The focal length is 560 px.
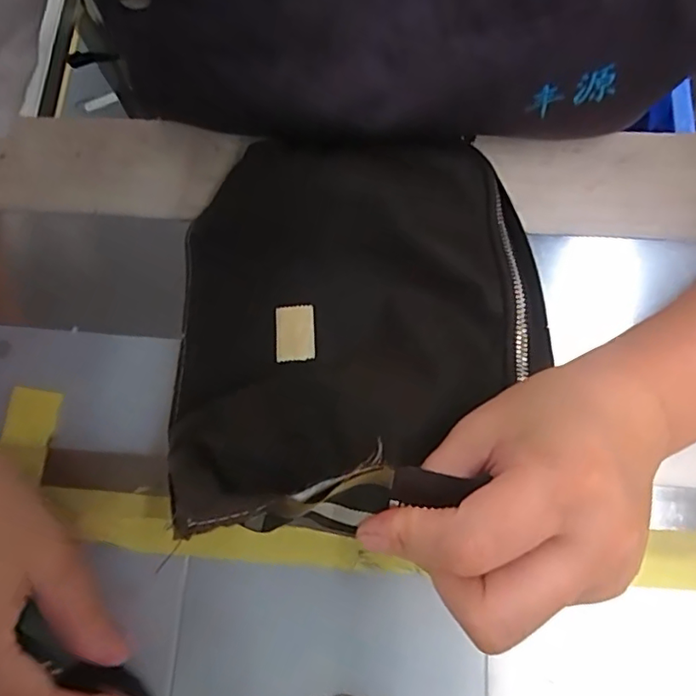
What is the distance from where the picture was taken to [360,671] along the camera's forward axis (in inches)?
9.17

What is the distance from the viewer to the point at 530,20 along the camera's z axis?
8.65 inches

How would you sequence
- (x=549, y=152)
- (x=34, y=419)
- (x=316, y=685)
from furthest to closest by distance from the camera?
(x=549, y=152) → (x=34, y=419) → (x=316, y=685)

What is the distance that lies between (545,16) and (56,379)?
27.0cm

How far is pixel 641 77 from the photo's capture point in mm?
244

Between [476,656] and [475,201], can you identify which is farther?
[475,201]

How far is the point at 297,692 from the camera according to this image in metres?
0.231

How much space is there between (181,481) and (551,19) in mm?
224

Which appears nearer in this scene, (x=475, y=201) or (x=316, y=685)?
(x=316, y=685)

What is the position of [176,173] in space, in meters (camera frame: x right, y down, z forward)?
(-0.098, -0.100, 0.317)

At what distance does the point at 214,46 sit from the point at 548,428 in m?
0.212

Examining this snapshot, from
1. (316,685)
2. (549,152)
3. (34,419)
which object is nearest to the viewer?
(316,685)

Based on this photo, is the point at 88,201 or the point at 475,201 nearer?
the point at 475,201

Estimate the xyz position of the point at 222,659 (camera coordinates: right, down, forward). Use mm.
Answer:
(-54, 133, 237)

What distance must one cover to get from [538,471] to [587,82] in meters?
0.182

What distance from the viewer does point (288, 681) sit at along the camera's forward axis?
0.764 feet

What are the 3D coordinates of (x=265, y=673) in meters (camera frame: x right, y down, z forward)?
(-0.035, 0.138, 0.235)

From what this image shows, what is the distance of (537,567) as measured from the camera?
0.507ft

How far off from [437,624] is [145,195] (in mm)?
268

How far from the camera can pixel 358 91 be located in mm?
255

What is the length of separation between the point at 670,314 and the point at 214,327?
0.660 ft

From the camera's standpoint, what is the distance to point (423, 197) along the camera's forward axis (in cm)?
28.1

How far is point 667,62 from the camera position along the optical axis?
0.237 meters
